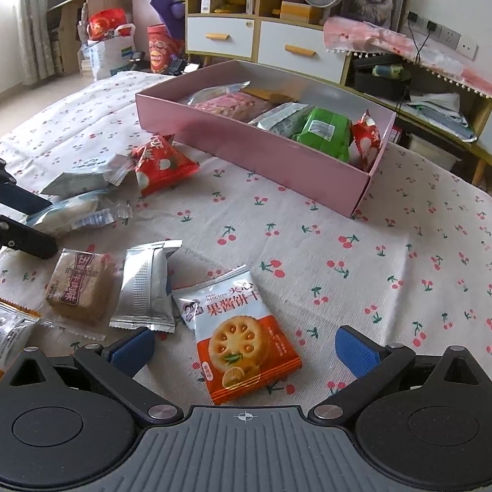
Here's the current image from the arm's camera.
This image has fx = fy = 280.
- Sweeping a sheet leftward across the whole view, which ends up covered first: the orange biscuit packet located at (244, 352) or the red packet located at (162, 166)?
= the orange biscuit packet
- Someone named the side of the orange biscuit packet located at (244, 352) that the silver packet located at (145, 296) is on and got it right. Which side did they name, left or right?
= left
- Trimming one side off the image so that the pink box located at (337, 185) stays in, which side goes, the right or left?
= left
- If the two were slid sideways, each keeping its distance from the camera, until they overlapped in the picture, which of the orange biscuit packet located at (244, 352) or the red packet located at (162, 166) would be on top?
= the orange biscuit packet
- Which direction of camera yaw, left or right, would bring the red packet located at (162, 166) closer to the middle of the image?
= left
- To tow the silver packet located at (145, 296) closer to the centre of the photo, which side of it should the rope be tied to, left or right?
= right
